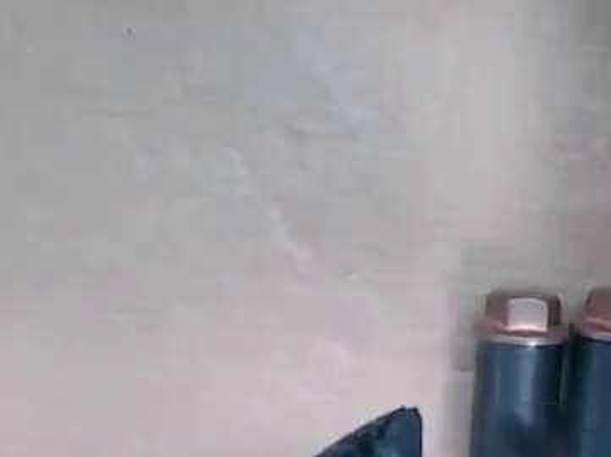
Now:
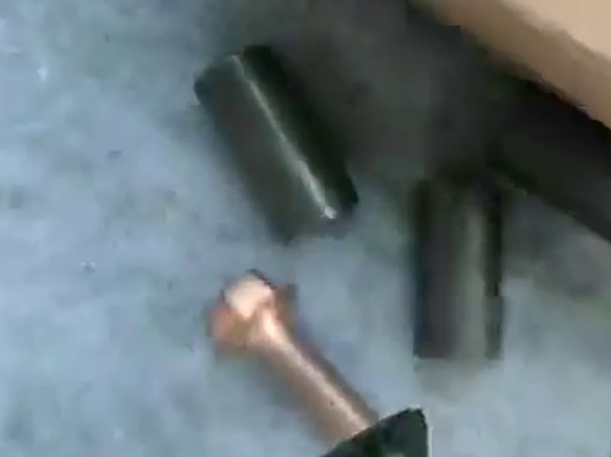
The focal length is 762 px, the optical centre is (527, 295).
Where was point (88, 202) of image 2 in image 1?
out of view
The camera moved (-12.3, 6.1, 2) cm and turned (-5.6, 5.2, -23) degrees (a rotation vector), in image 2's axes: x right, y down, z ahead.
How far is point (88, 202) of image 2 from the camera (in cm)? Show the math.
Same point in image 1: out of view, so can't triangulate
Estimated depth ≈ 16.7 cm
